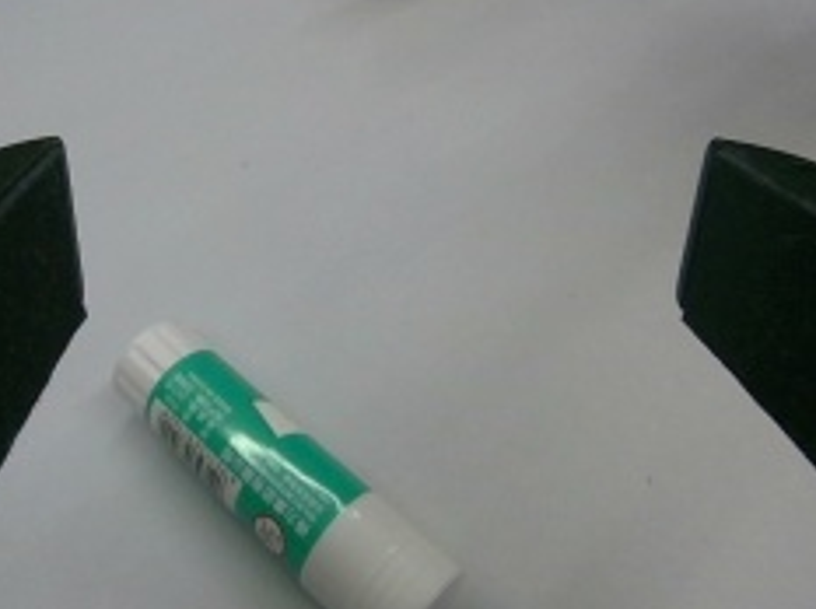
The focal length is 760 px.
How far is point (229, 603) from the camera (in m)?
0.174
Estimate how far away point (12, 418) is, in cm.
8.2
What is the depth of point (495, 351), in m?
0.220
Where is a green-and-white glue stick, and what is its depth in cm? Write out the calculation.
Position in the image: (285, 477)
Edge pixels: (243, 522), (317, 442)
Apparent size = sqrt((317 - 243)**2 + (522 - 442)**2) = 109 px
Actual size ~ 2.4 cm
Depth = focal length * actual size / apparent size = 760 * 2.4 / 109 = 16.7 cm
